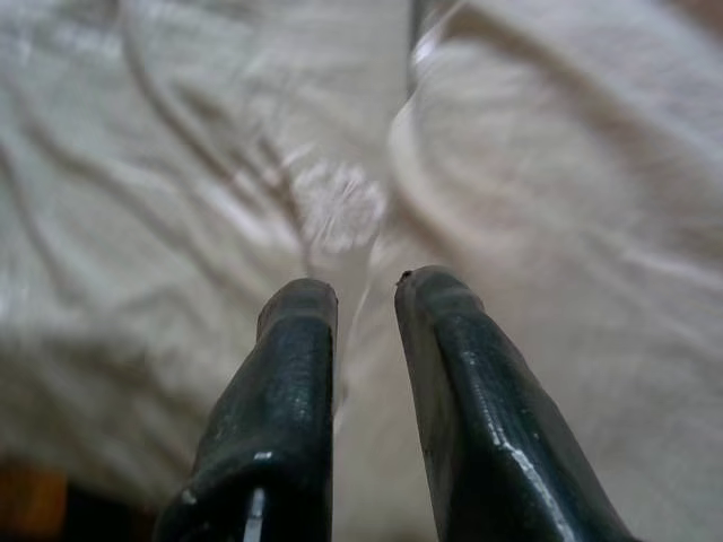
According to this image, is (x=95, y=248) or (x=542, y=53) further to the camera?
(x=95, y=248)

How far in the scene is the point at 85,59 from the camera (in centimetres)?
28.5

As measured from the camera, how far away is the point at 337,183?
0.254 meters

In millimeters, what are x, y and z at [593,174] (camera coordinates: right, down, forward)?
(80, -31, 150)

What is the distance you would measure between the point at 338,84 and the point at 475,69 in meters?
0.112

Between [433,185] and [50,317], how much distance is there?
212 mm

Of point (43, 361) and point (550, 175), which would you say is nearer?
point (550, 175)

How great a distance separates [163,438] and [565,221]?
221 millimetres

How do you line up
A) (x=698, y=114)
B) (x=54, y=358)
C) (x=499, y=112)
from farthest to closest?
1. (x=54, y=358)
2. (x=499, y=112)
3. (x=698, y=114)

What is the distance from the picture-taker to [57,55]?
285 mm

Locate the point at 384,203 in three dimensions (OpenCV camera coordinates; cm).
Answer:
(1.5, -3.4, 24.5)

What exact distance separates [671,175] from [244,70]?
0.240 m

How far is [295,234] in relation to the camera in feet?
0.824

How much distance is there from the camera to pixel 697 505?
12.4cm

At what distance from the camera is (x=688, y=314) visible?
131mm

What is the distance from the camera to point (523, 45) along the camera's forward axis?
17.2 cm

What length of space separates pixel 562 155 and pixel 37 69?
1.019 ft

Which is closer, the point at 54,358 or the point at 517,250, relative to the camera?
the point at 517,250

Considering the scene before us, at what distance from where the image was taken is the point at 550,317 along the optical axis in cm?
14.1

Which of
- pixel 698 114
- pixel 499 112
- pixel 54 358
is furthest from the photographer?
pixel 54 358

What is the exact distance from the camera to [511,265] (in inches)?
5.88

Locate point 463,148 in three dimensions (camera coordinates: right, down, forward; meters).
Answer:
(0.041, -0.045, 0.174)

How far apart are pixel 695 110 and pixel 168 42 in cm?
28.7
